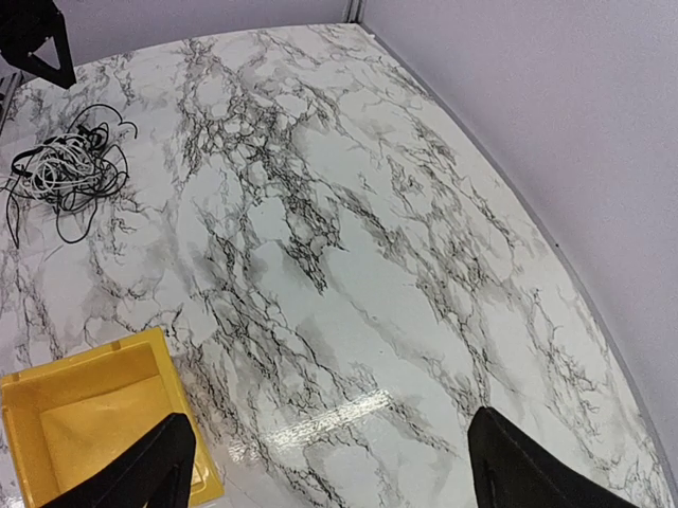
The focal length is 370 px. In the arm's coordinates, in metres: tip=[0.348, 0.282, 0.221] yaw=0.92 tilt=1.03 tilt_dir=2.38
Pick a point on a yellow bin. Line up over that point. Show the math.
Yellow bin: at (76, 410)
Where the gripper would land: (285, 450)
Offset right in the image ≈ -0.185 m
Offset up in the image ≈ 0.010 m
Image right, in the arm's axes = (cos(yaw), sin(yaw)) = (cos(0.92), sin(0.92)) = (0.606, 0.796)
Image up, in the arm's axes = (-sin(yaw), cos(yaw)) = (-0.796, 0.606)
Move = offset right × image right + offset up × image up = -0.185 × (0.606, 0.796) + 0.010 × (-0.796, 0.606) = (-0.120, -0.141) m
Goal = tip + move = (0.348, 0.282) + (-0.120, -0.141) = (0.228, 0.141) m
Distance to move = √((-0.120)² + (-0.141)²) = 0.185 m
Lined up already (within 0.02 m)? 0.185 ≥ 0.02, so no
